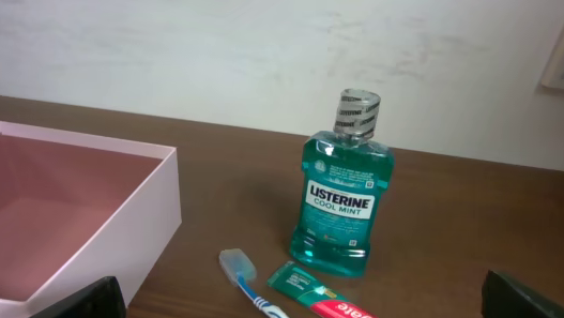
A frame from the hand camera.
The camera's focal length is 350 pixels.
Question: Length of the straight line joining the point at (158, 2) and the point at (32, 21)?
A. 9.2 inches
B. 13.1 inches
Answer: A. 9.2 inches

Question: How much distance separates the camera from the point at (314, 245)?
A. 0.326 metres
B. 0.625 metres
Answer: A. 0.326 metres

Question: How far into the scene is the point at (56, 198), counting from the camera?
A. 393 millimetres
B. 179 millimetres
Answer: A. 393 millimetres

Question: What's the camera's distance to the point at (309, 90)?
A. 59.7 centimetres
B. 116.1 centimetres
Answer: A. 59.7 centimetres

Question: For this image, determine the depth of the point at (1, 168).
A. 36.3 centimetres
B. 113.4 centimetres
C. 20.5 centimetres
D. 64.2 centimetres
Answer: A. 36.3 centimetres

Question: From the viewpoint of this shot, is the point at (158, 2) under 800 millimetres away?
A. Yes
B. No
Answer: A. Yes

